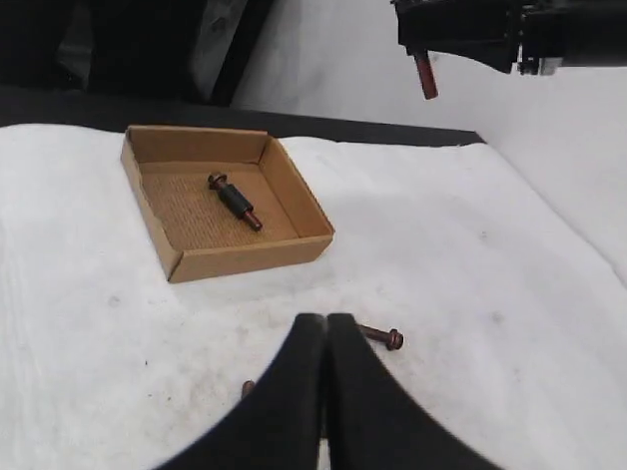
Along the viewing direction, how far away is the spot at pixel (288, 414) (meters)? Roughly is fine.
0.08 metres.
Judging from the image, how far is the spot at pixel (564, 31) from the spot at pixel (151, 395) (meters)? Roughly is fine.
0.33 metres.
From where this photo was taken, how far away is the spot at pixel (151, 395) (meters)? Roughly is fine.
0.33 metres.
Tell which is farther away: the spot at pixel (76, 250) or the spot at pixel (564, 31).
The spot at pixel (76, 250).
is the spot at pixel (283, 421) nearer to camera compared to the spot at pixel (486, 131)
Yep.
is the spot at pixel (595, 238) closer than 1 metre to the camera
Yep.
